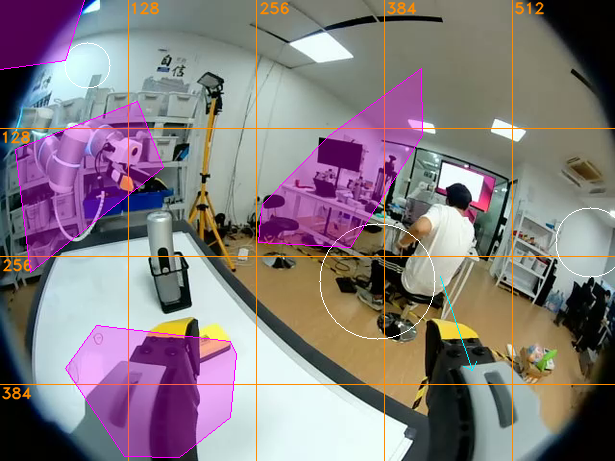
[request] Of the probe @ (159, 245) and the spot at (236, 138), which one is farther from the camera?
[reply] spot at (236, 138)
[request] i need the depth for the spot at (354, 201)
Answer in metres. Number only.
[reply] 1.98
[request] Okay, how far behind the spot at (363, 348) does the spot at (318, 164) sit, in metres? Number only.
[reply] 2.48
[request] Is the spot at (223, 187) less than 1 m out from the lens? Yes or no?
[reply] no
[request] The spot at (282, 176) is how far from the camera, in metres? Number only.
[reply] 3.21
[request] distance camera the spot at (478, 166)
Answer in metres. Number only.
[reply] 3.65
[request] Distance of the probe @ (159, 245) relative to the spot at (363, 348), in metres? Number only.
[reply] 1.39
